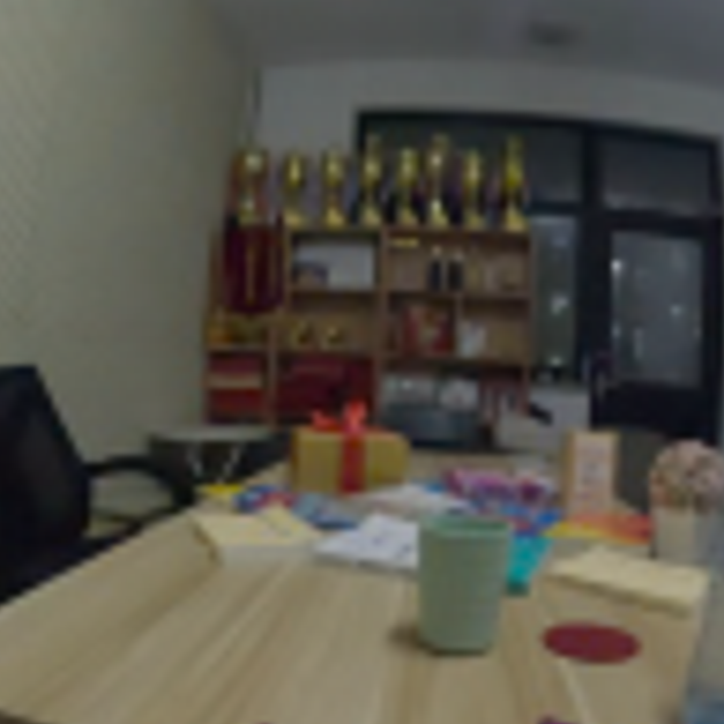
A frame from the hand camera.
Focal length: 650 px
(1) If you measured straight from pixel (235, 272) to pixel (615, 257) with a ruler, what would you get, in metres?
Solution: 2.299
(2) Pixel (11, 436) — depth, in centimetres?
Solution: 167.0
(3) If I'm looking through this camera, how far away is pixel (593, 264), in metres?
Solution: 3.806
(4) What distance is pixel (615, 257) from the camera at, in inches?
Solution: 149.2
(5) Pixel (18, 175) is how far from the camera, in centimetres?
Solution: 201.9
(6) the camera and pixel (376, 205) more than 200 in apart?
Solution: No.
